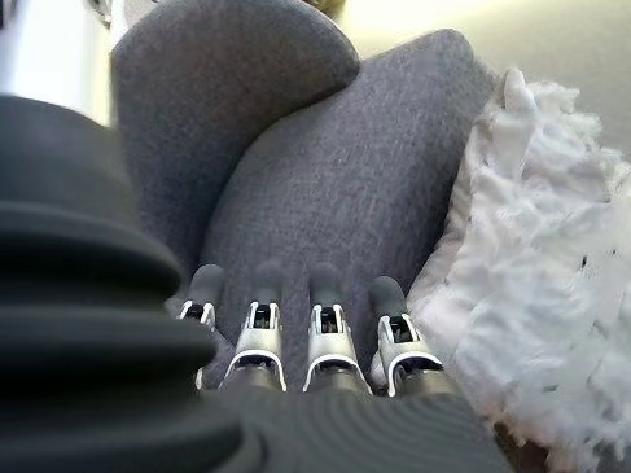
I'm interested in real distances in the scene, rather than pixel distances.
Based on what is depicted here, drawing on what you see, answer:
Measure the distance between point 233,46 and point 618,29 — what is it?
2.307 ft

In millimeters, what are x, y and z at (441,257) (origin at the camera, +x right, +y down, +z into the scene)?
(140, 21, 477)

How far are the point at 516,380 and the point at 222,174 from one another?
2.347 ft

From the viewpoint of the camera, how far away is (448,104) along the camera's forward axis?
0.54 metres

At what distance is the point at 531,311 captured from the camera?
0.42m

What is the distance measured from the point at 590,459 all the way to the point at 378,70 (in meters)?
0.58

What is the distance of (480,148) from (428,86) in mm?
122

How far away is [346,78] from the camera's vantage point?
682 millimetres

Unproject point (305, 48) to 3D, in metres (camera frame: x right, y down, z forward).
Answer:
(-0.018, -0.320, 0.657)

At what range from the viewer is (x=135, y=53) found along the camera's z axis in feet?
2.56

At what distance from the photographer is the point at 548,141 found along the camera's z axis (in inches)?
17.79

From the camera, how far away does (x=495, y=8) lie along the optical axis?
1.00 meters

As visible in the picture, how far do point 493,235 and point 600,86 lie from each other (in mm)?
521

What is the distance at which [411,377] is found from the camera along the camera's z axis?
11.3 centimetres

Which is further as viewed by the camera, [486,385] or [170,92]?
[170,92]

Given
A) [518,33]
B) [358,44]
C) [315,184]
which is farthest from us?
[358,44]

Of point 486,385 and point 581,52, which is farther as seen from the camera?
point 581,52

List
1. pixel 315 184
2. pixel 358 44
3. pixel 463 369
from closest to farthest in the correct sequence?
pixel 463 369
pixel 315 184
pixel 358 44

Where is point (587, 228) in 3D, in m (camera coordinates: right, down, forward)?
(0.276, -0.011, 0.448)

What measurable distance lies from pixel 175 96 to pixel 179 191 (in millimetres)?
211

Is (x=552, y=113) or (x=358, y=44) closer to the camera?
(x=552, y=113)

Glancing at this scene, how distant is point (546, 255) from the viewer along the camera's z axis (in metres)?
0.43

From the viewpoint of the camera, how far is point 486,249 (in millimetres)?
439
